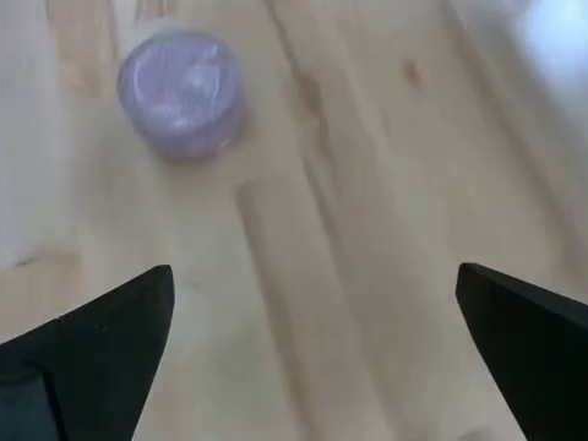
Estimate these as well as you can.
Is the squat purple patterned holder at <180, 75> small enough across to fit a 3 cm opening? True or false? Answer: False.
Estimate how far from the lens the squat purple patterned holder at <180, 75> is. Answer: 0.202 m.
